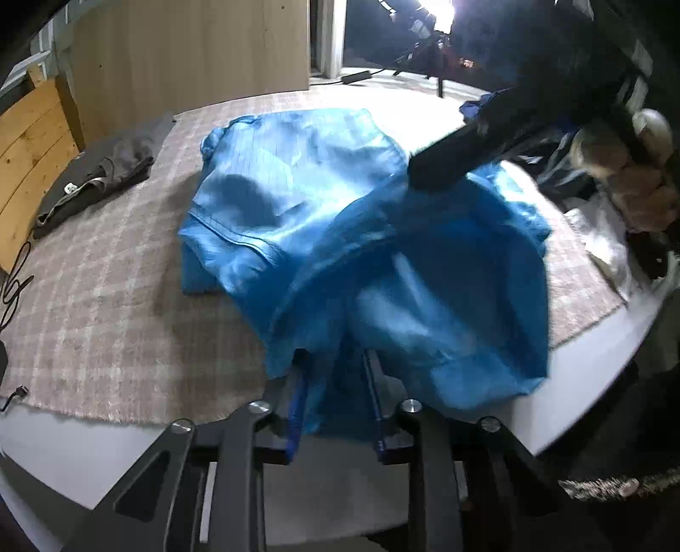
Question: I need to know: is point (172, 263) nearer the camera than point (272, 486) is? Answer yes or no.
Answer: No

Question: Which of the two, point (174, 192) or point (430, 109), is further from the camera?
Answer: Point (430, 109)

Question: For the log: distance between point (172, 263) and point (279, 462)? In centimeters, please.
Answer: About 19.1 cm

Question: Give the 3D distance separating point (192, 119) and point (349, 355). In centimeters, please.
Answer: About 52.3 cm

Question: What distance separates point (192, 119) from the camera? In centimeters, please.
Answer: About 37.0 cm

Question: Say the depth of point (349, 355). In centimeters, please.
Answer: About 12.3 cm

